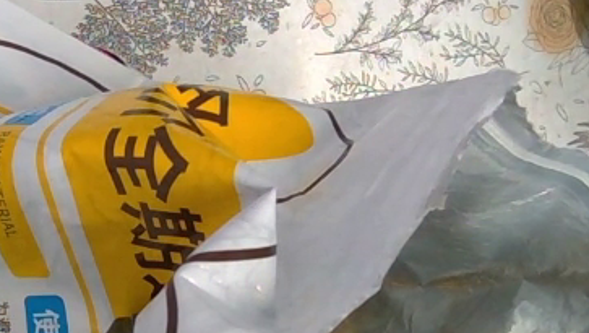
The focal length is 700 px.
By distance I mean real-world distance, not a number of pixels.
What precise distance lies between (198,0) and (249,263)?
28.5cm

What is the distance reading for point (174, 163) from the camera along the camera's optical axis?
5.41 inches

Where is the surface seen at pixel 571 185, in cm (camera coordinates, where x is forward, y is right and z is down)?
(14.6, 5.1, 0.4)

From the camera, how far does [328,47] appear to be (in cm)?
40.3

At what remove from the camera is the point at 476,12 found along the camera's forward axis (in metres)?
0.44

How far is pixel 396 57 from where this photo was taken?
421mm

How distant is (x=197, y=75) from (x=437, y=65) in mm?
144

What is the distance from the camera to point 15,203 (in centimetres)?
14.9

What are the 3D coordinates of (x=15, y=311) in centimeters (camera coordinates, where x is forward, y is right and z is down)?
(15.9, -6.8, 3.5)

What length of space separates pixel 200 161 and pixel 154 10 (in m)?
0.24

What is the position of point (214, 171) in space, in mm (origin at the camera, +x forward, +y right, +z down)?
(135, -16, 1)

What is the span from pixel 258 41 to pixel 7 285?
0.826 feet

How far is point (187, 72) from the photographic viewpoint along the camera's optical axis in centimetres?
37.0

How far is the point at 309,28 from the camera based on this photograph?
1.307 ft

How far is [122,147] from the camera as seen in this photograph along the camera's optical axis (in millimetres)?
140

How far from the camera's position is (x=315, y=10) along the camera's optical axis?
39.9cm

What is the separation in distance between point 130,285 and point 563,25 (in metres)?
0.39

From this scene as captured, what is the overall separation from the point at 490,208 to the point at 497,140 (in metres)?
0.01
